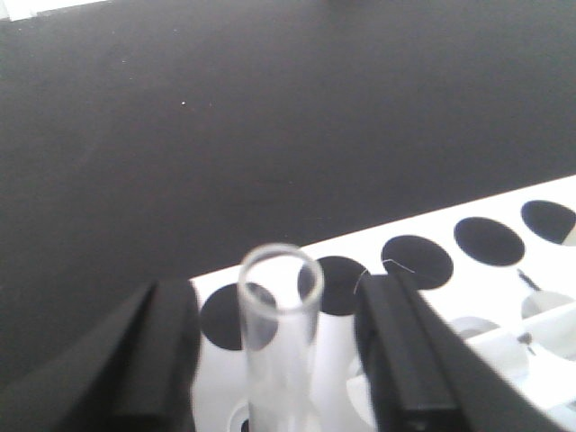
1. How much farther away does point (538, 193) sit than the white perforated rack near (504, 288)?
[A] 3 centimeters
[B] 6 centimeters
A
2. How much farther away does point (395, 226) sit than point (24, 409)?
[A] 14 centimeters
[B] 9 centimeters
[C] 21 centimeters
B
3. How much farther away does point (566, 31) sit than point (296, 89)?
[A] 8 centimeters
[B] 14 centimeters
A
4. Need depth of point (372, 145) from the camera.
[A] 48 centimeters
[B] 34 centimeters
B
